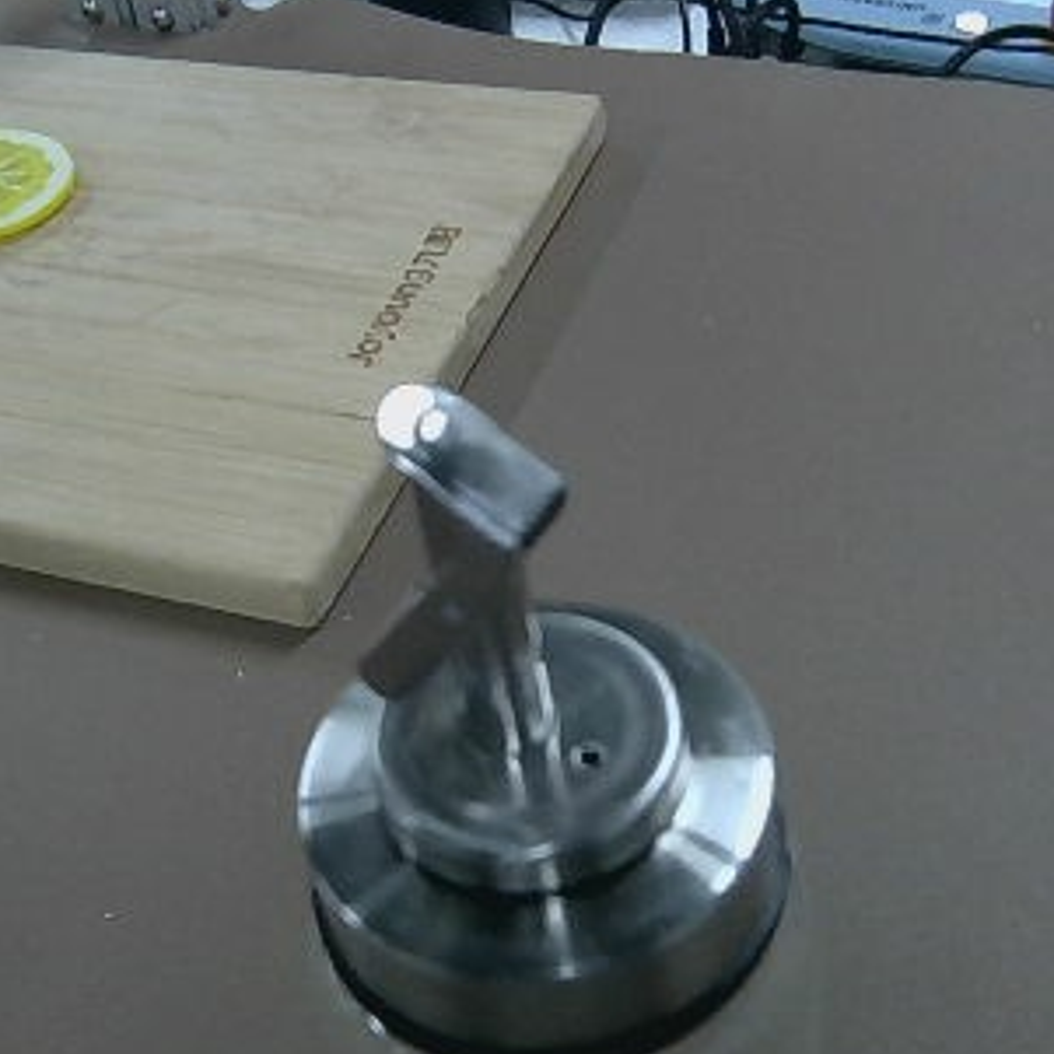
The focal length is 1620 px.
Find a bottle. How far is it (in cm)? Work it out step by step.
Location: (541, 821)
Endpoints: (326, 951), (793, 877)
Span in pixels = sqrt((793 - 326)**2 + (951 - 877)**2) = 473 px
True span ~ 5.0 cm
Depth = focal length * true span / span in pixels = 1620 * 5.0 / 473 = 17.1 cm
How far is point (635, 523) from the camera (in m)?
0.43
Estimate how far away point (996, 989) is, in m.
0.33
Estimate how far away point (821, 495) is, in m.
0.43
